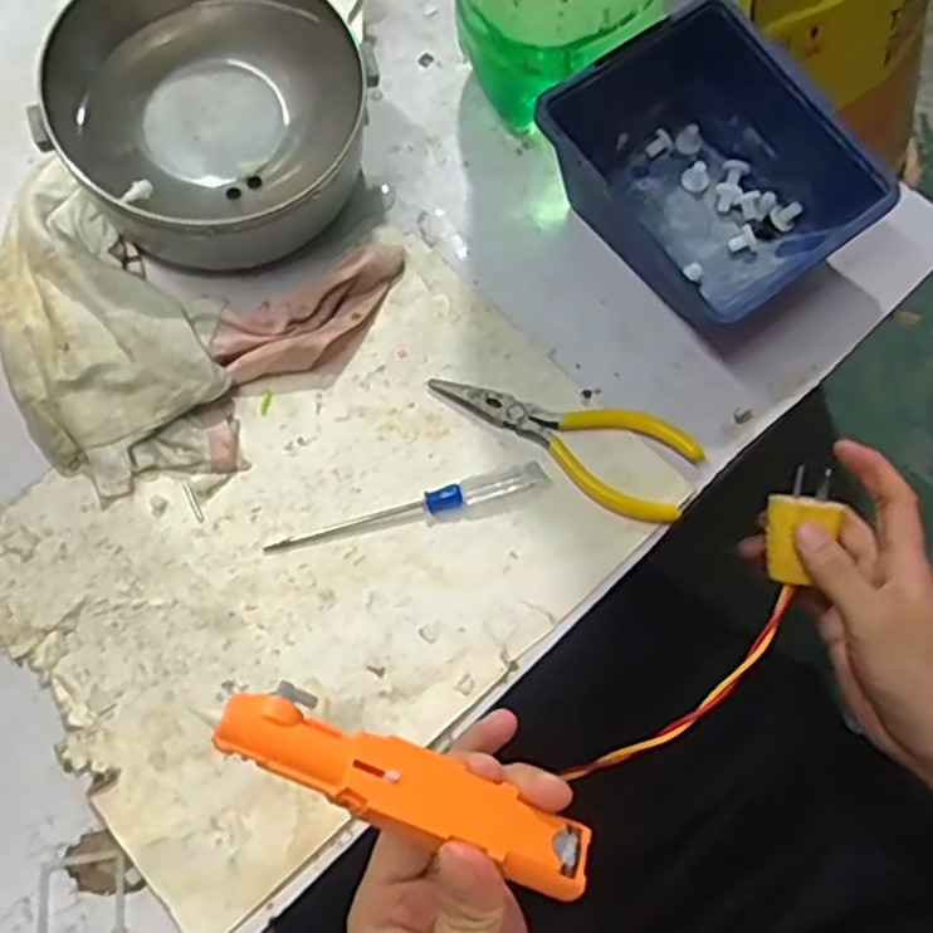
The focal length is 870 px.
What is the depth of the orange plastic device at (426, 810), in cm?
26.2
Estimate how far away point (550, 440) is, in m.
0.402
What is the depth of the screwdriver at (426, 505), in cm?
39.2
